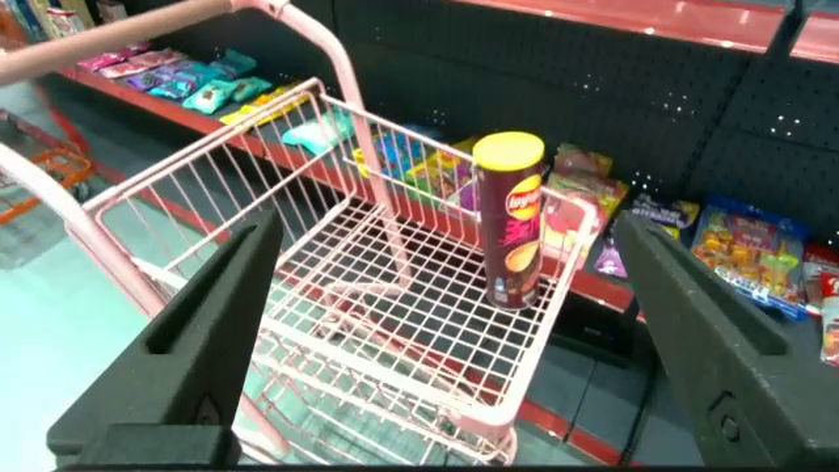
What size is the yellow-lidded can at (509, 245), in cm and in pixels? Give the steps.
Physical span: about 20.9 cm
Opposite edges: (509, 131), (509, 308)
Apparent span = 308 - 131 = 177 px
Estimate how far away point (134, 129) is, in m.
1.952
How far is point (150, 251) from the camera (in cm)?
158.1
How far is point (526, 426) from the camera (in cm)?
98.0
